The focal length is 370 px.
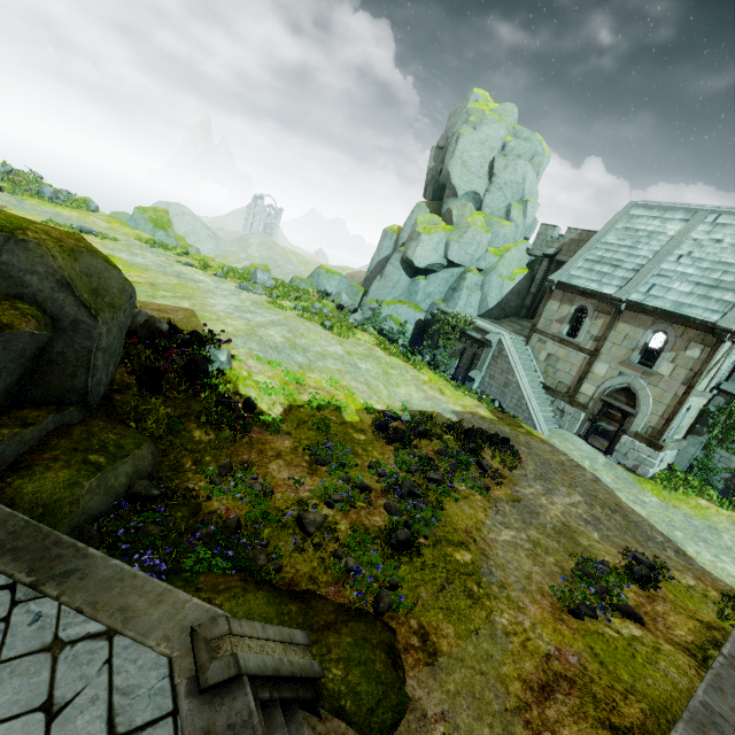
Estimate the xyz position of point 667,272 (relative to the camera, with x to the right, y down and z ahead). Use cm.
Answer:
(1512, -477, 1850)

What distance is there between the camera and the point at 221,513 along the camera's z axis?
25.3ft

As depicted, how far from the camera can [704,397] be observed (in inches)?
729

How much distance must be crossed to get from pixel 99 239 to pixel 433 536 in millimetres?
26292

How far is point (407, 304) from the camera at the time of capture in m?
28.1

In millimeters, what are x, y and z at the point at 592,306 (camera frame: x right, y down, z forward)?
(12276, -3359, 20094)

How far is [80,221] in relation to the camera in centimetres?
2694

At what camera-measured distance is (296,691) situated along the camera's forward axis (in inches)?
194

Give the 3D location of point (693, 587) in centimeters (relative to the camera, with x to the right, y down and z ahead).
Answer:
(957, 647, 1080)

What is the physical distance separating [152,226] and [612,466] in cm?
3736

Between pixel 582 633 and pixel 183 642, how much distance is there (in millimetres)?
7560

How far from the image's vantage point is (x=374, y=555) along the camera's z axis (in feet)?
26.2

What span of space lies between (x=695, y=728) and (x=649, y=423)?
15.3m

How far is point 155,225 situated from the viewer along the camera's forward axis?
1248 inches

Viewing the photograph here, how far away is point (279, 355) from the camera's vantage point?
1506 centimetres

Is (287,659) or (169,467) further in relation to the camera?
(169,467)

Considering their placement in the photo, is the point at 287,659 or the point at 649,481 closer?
the point at 287,659

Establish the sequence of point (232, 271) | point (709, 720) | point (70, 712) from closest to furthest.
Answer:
point (70, 712) → point (709, 720) → point (232, 271)

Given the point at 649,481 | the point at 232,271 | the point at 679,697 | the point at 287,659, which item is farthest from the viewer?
the point at 232,271

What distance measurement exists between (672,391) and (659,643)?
13.2 metres

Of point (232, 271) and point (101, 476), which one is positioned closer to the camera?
point (101, 476)

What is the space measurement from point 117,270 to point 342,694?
370 inches

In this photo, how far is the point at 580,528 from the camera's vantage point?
11.9 metres
